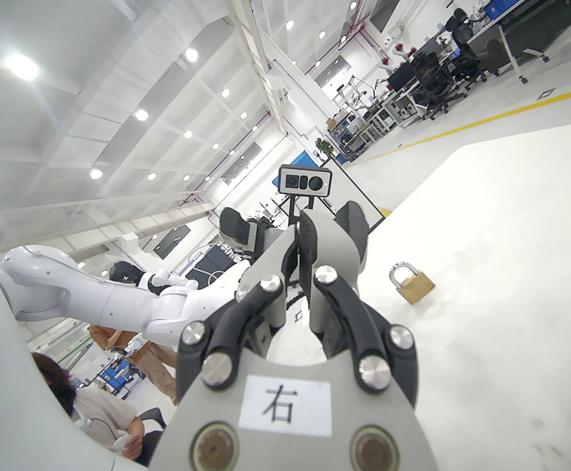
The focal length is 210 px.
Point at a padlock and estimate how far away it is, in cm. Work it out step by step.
Pixel: (417, 285)
Edges: (398, 292), (419, 271)
Size in pixels = sqrt((419 - 398)^2 + (292 - 271)^2) = 30 px
True size ≈ 4.0 cm
Depth = focal length * true size / size in pixels = 210 * 4.0 / 30 = 28.0 cm
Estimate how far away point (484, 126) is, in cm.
211.9
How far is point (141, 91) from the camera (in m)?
3.078
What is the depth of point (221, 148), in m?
6.133
